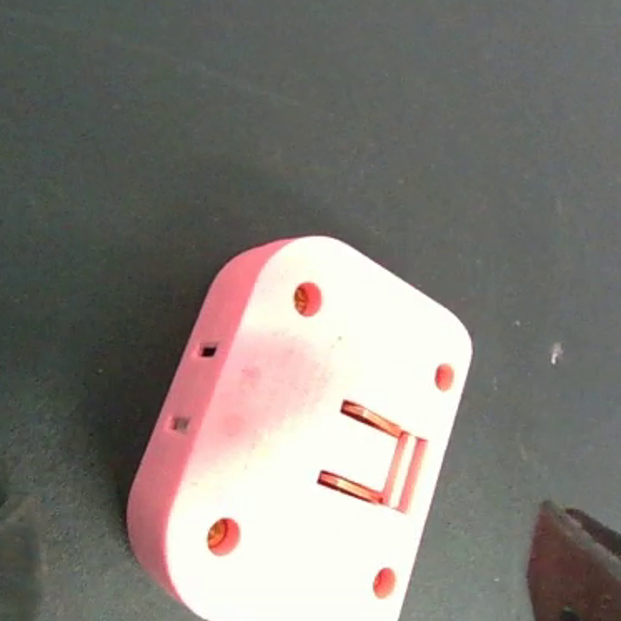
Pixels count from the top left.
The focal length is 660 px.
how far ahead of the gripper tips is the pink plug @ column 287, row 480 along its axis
0.5 inches
